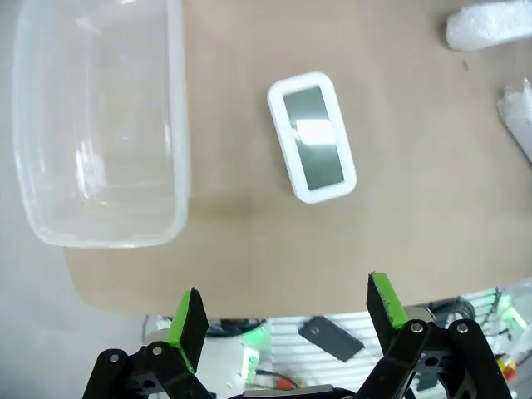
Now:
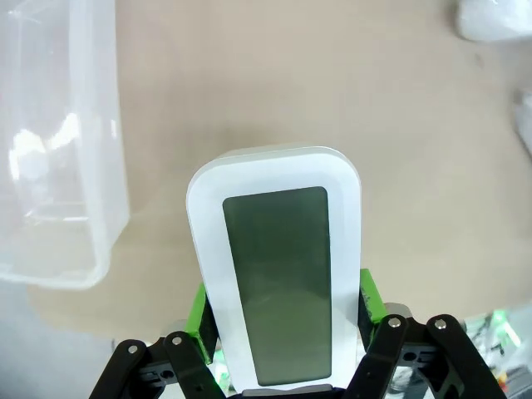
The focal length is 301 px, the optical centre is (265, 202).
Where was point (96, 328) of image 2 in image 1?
[142, 305]
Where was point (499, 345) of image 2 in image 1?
[507, 329]
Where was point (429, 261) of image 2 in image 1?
[435, 233]
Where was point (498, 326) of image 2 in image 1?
[504, 311]
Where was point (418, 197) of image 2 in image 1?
[422, 177]
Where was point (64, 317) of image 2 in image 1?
[109, 297]
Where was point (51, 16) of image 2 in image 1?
[117, 26]
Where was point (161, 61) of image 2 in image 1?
[219, 69]
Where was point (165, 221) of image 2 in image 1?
[219, 198]
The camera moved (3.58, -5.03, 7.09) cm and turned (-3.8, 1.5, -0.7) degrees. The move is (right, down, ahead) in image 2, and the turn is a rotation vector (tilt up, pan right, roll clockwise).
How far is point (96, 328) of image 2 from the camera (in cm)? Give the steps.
Match in image 1: (142, 305)
Lens distortion: too large to triangulate
Depth by eye ≈ 35.5 cm
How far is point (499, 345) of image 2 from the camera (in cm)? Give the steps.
Match in image 1: (507, 329)
Lens distortion: too large to triangulate
Depth by eye ≈ 51.1 cm
